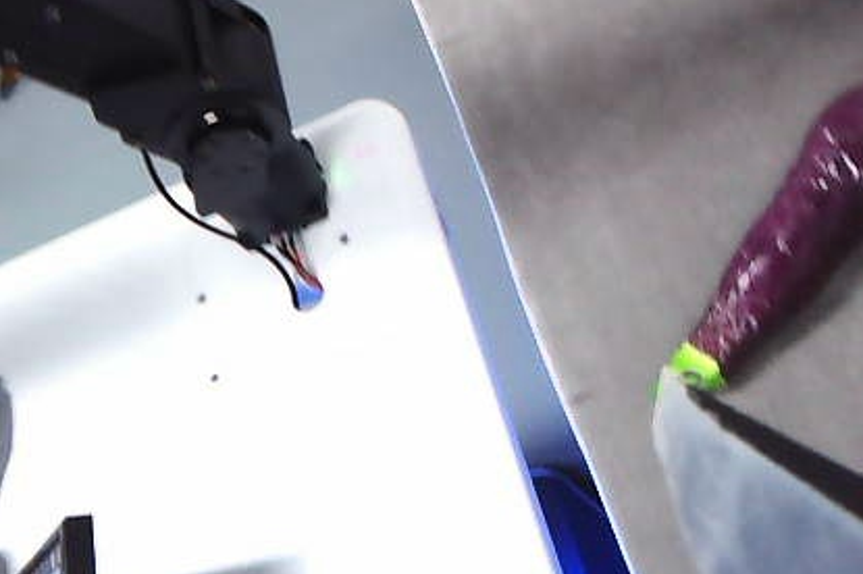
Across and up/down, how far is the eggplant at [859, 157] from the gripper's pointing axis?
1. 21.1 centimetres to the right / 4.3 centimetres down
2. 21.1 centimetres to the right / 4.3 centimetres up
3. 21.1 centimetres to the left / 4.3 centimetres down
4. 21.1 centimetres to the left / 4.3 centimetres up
1

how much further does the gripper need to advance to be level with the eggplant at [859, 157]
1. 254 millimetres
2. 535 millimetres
1

